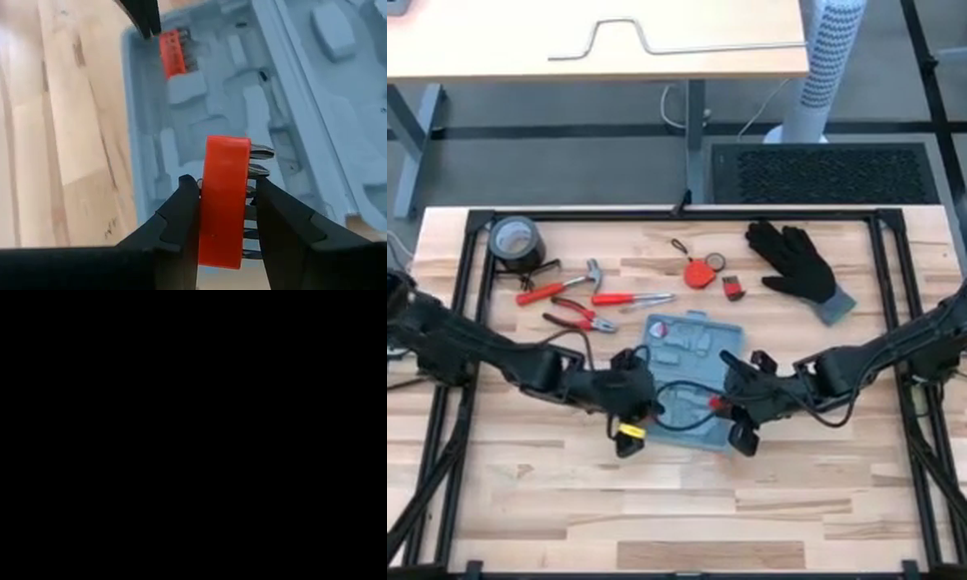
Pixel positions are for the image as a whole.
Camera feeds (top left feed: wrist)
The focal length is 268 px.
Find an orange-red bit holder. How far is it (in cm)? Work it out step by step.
Position in the image: (224, 210)
Opposite edges: (218, 266), (229, 136)
Span in pixels = sqrt((229 - 218)^2 + (266 - 136)^2) = 130 px
Real span ≈ 4.8 cm
Distance from the camera = focal length * real span / span in pixels = 268 * 4.8 / 130 = 9.9 cm
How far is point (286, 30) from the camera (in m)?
0.211
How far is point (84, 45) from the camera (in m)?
0.273
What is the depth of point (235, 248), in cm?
9.5
